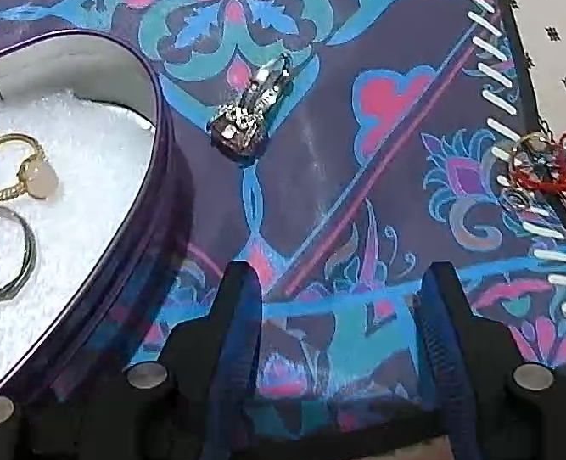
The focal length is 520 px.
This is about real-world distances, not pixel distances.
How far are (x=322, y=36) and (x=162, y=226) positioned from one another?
0.282 ft

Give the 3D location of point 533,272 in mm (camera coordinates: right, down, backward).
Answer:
(74, 15, -142)

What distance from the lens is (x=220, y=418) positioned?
0.258 feet

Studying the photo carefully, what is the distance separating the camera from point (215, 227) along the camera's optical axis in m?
0.134

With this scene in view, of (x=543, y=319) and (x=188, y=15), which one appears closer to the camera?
(x=543, y=319)

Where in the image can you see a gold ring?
[14,170]

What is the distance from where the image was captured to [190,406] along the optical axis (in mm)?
79

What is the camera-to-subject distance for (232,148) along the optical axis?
5.63 inches

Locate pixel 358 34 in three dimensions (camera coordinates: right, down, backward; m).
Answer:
(0.024, -0.062, -0.158)

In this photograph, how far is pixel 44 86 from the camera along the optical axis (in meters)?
0.120

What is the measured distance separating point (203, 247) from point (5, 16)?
10.6cm

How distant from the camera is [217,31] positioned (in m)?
0.155

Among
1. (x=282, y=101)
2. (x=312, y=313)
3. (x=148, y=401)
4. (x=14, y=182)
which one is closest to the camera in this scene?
(x=148, y=401)

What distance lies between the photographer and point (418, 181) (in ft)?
0.498

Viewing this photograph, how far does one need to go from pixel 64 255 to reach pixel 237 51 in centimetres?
8.7

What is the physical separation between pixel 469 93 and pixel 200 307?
111 mm

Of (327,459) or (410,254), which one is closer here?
(327,459)

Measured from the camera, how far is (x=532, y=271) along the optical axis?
0.469 ft
